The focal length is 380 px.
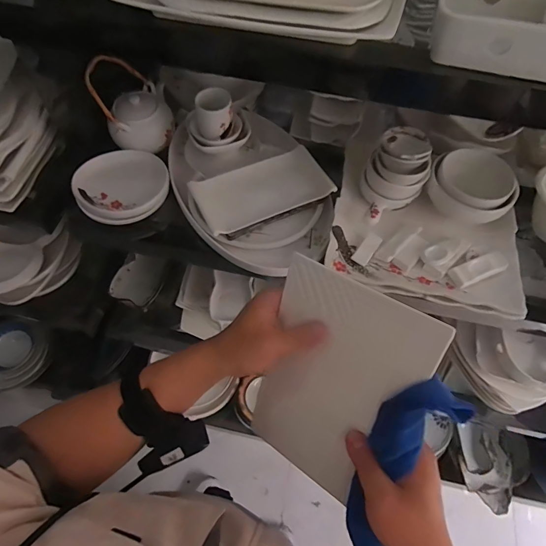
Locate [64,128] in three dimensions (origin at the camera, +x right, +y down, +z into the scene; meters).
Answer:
(-0.448, -0.311, 0.816)

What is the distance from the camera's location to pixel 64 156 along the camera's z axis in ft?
2.80

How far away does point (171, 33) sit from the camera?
4.215 ft

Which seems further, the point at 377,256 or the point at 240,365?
the point at 377,256

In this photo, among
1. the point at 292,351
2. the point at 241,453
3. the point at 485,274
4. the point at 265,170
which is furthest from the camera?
the point at 241,453

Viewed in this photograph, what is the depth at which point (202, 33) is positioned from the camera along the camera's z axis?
137.4 cm

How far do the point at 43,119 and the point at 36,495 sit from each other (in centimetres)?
72.4

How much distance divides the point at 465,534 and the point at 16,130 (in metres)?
1.70

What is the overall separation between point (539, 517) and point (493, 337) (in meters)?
1.10

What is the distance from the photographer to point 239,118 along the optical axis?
746 mm

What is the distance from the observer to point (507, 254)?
0.67m

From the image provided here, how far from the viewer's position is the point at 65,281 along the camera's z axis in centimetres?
107.9

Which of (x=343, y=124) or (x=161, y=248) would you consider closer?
(x=343, y=124)

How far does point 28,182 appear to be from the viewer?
741mm

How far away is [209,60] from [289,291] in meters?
1.40

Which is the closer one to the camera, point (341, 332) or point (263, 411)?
point (341, 332)

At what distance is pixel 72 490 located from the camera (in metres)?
0.33

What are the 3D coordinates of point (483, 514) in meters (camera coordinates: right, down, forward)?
(0.696, 0.796, 1.255)

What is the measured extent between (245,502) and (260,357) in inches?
49.83

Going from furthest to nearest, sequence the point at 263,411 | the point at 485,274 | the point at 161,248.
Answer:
the point at 161,248 > the point at 485,274 > the point at 263,411

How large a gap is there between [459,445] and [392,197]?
999mm

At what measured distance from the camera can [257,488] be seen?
4.541 ft

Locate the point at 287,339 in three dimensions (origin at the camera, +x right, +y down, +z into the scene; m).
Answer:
(0.014, 0.062, 0.355)
